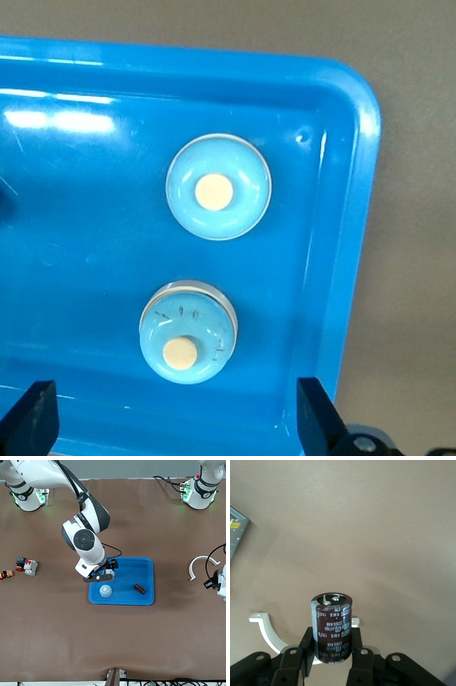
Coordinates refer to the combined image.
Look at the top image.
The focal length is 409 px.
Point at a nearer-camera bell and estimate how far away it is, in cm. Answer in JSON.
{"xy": [219, 186], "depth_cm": 21.5}
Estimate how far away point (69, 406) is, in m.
0.294
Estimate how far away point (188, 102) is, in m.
0.250
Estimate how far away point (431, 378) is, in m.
0.266
